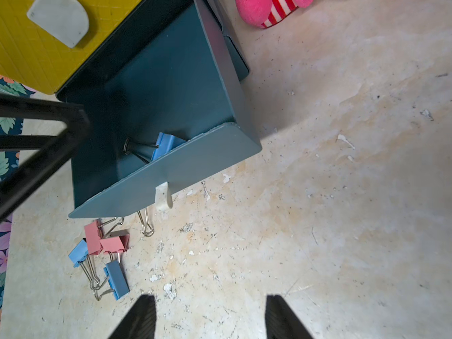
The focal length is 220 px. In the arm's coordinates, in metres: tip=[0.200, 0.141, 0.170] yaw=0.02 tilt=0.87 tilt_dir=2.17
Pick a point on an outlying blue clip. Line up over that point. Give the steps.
Outlying blue clip: at (118, 279)
Going straight down, the gripper lands at: (294, 266)
Error right in the image ≈ -0.253 m
Error up in the image ≈ -0.034 m
Image right, in the arm's axes = (cos(yaw), sin(yaw)) = (cos(0.02), sin(0.02)) = (1.000, 0.020)
Image up, in the arm's axes = (-sin(yaw), cos(yaw)) = (-0.020, 1.000)
Move = error right * image right + error up * image up = -0.253 * (1.000, 0.020) + (-0.034) * (-0.020, 1.000) = (-0.252, -0.039) m
Target = tip + move = (0.200, 0.141) + (-0.252, -0.039) = (-0.052, 0.102) m
Length of the move = sqrt((-0.252)^2 + (-0.039)^2) = 0.255 m
Lined up before the move (within 0.02 m)? 0.255 >= 0.02, so no
